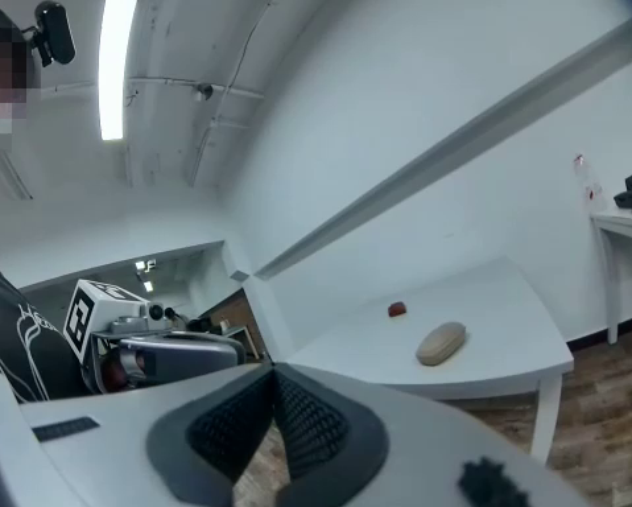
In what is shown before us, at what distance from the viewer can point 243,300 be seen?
3.07 m

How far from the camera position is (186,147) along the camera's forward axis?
191.7cm

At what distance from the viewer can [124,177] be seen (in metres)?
1.73

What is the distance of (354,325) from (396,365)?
21.75 inches

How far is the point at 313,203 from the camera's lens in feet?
5.23

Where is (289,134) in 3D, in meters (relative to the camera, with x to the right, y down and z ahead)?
(-0.195, -1.032, 1.576)

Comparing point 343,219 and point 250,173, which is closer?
point 343,219

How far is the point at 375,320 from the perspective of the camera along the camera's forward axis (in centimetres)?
99.4

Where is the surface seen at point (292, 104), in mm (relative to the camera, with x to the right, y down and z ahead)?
(-153, -1260, 1476)

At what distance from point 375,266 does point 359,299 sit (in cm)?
33.4

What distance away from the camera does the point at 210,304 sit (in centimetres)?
412.2

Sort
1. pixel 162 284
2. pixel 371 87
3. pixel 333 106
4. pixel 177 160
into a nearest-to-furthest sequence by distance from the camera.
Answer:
1. pixel 371 87
2. pixel 333 106
3. pixel 177 160
4. pixel 162 284

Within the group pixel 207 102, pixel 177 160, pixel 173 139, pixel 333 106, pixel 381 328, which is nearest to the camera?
pixel 381 328

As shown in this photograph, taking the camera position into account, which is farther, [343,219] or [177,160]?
[177,160]

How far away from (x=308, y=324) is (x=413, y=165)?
5.891ft

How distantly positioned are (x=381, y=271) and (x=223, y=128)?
2102 millimetres

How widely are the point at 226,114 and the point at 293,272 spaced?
1814 mm

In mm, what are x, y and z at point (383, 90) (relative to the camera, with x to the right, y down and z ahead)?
(451, -990, 1043)

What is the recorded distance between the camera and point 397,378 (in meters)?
0.43

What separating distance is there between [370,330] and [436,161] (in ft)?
3.40

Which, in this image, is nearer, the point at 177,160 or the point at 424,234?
the point at 424,234

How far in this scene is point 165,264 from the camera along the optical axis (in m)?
3.90

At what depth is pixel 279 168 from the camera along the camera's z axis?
5.738ft
